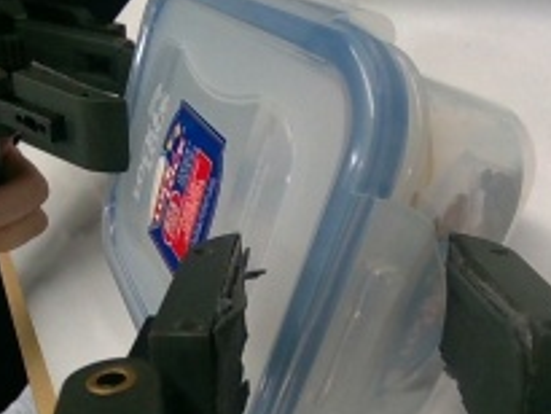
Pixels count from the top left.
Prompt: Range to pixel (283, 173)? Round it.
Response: 10 cm.

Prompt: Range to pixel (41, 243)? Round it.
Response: 33 cm.

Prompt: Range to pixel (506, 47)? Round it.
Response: 18 cm.

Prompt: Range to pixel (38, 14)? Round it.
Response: 26 cm.

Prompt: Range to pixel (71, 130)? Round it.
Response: 18 cm.

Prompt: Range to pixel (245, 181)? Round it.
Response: 11 cm.

